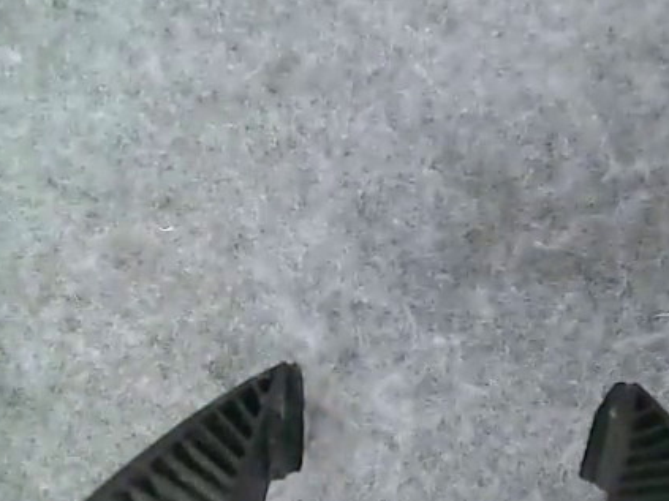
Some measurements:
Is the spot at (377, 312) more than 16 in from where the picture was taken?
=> No
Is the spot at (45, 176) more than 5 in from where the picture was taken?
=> Yes
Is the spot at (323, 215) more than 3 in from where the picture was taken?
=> Yes
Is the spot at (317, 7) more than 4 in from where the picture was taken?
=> Yes
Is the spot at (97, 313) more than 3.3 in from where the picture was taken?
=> Yes
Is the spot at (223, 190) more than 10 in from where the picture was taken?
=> No
